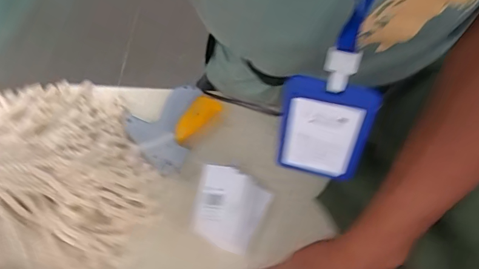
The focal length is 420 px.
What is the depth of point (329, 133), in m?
0.338
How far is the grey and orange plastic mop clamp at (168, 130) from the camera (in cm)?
52.6
